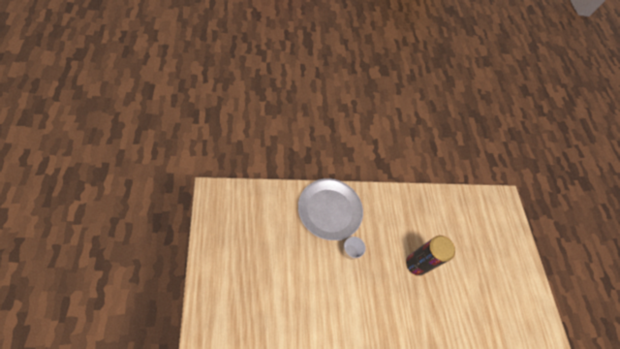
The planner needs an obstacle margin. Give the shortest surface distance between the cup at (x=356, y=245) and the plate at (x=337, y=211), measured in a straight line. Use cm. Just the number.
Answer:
1.0
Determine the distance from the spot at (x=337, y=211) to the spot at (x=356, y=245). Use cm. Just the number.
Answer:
9.1
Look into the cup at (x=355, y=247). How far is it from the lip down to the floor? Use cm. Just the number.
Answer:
3.6
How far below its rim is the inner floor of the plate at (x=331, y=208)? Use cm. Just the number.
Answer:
1.1
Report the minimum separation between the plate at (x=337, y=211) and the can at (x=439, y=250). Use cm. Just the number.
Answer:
12.7
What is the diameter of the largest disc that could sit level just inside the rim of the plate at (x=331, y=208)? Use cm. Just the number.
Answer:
15.1
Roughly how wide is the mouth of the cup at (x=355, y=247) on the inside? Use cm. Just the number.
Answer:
4.4
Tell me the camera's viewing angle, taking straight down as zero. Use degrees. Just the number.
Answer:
29
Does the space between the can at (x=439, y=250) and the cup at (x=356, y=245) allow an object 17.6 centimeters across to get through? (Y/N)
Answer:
N
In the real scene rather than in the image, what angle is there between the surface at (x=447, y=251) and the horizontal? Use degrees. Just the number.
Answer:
1
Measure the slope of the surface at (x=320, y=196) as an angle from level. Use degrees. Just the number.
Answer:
1
